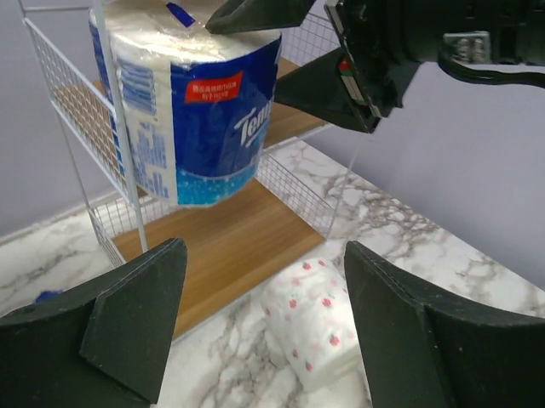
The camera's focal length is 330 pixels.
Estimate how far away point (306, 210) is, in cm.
62.5
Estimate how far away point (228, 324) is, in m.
0.44
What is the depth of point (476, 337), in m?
0.06
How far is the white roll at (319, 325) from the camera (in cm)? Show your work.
Physical span ≈ 14.0 cm
Edge pixels: (286, 269), (347, 372)
Span in the image = sqrt((347 - 286)^2 + (372 - 269)^2) = 120 px
Depth = focal length * physical span / span in the image = 330 * 14.0 / 120 = 38.5 cm
